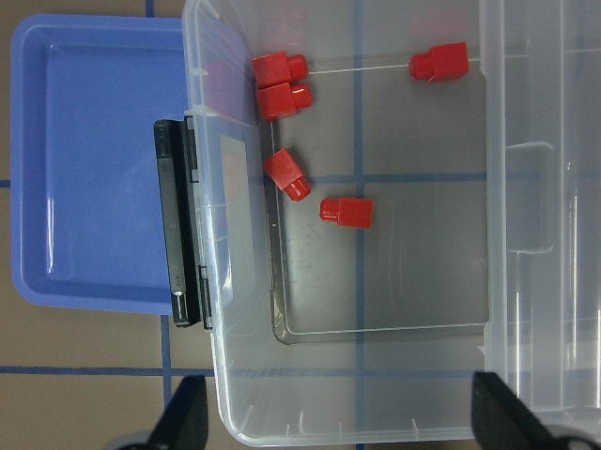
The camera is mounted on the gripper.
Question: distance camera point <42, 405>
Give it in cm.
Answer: 54.9 centimetres

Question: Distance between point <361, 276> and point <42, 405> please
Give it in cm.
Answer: 43.4 centimetres

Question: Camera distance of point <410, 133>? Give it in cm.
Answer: 49.3 centimetres

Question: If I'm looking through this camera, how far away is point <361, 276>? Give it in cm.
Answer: 51.1 centimetres

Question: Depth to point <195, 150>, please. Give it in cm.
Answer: 34.6 centimetres

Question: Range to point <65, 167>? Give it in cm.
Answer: 51.8 centimetres

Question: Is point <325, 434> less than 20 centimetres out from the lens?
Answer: no

